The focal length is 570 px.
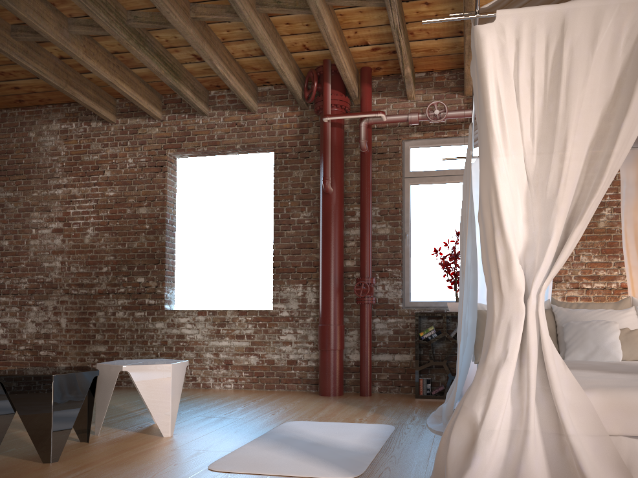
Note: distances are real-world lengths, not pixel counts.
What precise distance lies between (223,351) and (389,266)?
2.06 meters

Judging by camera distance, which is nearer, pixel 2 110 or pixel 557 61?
pixel 557 61

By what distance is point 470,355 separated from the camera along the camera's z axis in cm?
402

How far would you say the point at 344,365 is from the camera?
5.95 meters

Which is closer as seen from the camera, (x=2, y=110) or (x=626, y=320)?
(x=626, y=320)

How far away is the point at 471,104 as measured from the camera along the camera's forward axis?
19.6ft

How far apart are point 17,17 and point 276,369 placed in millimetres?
4087

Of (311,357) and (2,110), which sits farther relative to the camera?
(2,110)

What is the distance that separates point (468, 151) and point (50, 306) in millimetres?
5366

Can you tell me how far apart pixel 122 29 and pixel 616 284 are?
5.08m

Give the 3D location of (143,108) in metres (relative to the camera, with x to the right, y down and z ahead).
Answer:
(-1.94, -1.43, 6.57)

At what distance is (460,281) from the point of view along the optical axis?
4466 millimetres

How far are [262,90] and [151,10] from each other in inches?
64.7

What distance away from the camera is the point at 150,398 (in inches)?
149

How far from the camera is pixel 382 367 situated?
585cm

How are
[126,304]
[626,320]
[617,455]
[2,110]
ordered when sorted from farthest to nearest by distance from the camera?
[2,110], [126,304], [626,320], [617,455]

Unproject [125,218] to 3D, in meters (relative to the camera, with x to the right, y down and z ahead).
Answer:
(-2.25, -0.23, 6.82)

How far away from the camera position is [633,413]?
7.34 feet

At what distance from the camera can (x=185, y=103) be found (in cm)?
681

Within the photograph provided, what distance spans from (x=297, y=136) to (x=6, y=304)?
13.4ft

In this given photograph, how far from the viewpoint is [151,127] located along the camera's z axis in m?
6.89

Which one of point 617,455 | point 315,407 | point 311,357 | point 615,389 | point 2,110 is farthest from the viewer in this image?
point 2,110

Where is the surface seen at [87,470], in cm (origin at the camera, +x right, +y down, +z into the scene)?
(-121, 121, 296)
